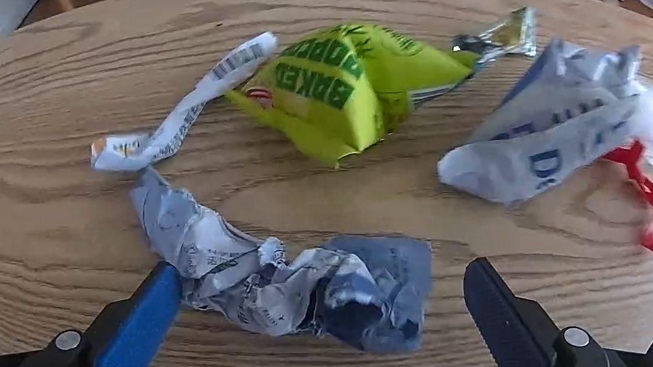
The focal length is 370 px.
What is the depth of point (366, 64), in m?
0.133
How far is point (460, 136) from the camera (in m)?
0.168
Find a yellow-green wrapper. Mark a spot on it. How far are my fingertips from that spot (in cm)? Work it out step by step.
Where the fingertips would meet: pixel (317, 257), depth ≈ 13.1 cm
Yellow-green wrapper: pixel (338, 89), depth ≈ 12.0 cm
Ahead = object depth − fingertip depth = 12.0 − 13.1 = -1.1 cm
Right of the fingertips ≈ 0.7 cm
Down from the fingertips ≈ -5.9 cm
Straight-line distance = √(ahead² + right² + down²) = √((-1.1)² + 0.7² + (-5.9)²) = 6.0 cm
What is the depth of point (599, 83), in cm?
11.0
